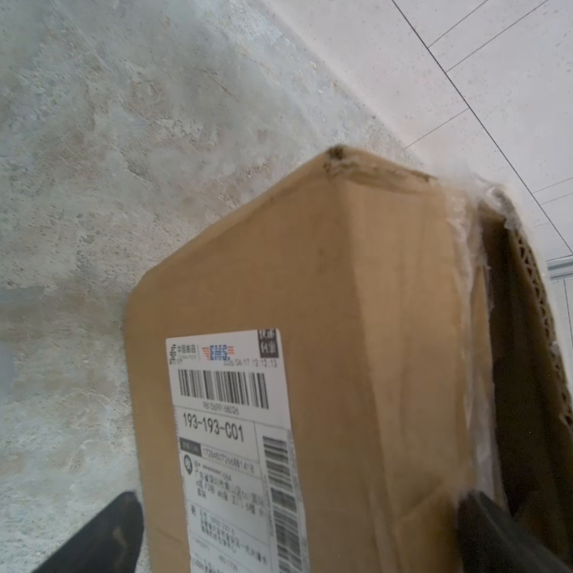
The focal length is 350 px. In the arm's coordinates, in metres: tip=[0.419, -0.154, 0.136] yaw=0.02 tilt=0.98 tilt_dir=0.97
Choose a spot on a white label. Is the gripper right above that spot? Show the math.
White label: at (228, 379)
Going straight down, the gripper lands at: (294, 512)
Error right in the picture: about -0.008 m
Error up in the picture: about 0.033 m
Picture right, in the arm's axes = (cos(yaw), sin(yaw)) = (cos(0.02), sin(0.02)) = (1.000, 0.020)
Picture up, in the arm's axes = (-sin(yaw), cos(yaw)) = (-0.020, 1.000)
Move = error right * picture right + error up * picture up = -0.008 * (1.000, 0.020) + 0.033 * (-0.020, 1.000) = (-0.009, 0.033) m
New position = tip + move = (0.419, -0.154) + (-0.009, 0.033) = (0.410, -0.121) m
Distance to move = sqrt((-0.009)^2 + 0.033^2) = 0.034 m
Lined up (within 0.02 m)? 0.034 >= 0.02, so no
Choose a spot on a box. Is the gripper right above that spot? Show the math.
Box: at (348, 372)
Going straight down, the gripper lands at: (294, 512)
Error right in the picture: about -0.007 m, after correcting for the viewing angle (in raw pixels, the point is right of the landing spot)
Error up in the picture: about 0.031 m
Picture right, in the arm's axes = (cos(yaw), sin(yaw)) = (cos(0.02), sin(0.02)) = (1.000, 0.020)
Picture up, in the arm's axes = (-sin(yaw), cos(yaw)) = (-0.020, 1.000)
Move = error right * picture right + error up * picture up = -0.007 * (1.000, 0.020) + 0.031 * (-0.020, 1.000) = (-0.008, 0.031) m
New position = tip + move = (0.419, -0.154) + (-0.008, 0.031) = (0.411, -0.123) m
Distance to move = sqrt((-0.008)^2 + 0.031^2) = 0.032 m
Lined up (within 0.02 m)? 0.032 >= 0.02, so no
